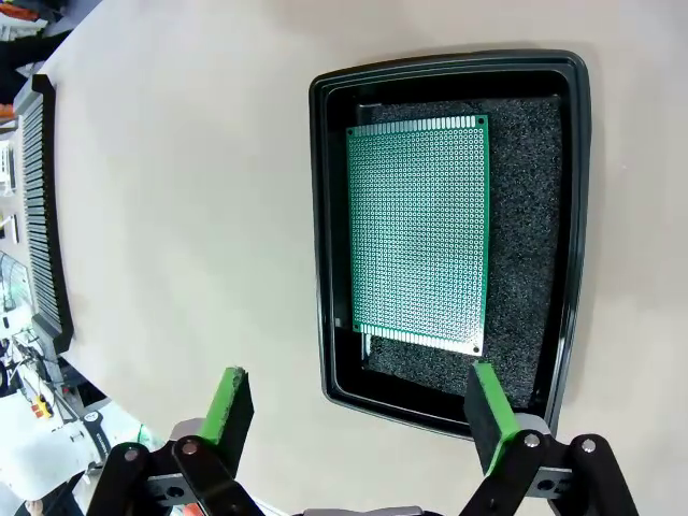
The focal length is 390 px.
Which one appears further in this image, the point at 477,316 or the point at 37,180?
the point at 37,180

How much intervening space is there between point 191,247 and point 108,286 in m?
0.212

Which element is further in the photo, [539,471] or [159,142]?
[159,142]

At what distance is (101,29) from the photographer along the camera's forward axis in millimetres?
359

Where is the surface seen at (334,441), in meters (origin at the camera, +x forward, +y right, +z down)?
(0.272, -0.008, 0.132)

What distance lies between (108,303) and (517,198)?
1.603 feet

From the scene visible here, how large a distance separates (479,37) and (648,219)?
0.123 m

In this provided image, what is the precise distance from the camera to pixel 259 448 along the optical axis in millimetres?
326

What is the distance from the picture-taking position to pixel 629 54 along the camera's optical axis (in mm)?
127

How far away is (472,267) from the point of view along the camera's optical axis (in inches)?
7.33

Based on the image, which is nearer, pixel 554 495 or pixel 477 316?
pixel 554 495

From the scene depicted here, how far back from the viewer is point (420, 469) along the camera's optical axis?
236 millimetres

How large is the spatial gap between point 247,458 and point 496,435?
315 millimetres

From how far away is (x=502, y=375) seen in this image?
18.7cm

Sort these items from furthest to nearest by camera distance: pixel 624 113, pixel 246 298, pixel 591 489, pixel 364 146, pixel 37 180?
pixel 37 180 > pixel 246 298 > pixel 364 146 > pixel 624 113 > pixel 591 489

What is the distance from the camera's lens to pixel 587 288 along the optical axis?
16.6 centimetres

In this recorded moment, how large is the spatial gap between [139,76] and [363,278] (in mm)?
313

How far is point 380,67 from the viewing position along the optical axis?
0.563 feet

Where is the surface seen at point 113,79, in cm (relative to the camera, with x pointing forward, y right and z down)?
(35.1, -26.6, -21.4)

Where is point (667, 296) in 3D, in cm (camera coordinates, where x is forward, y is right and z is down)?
(14.2, 15.8, 1.5)

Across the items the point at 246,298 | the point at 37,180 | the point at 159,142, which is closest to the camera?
the point at 246,298

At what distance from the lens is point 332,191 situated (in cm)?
20.5

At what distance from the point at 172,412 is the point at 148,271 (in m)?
0.173
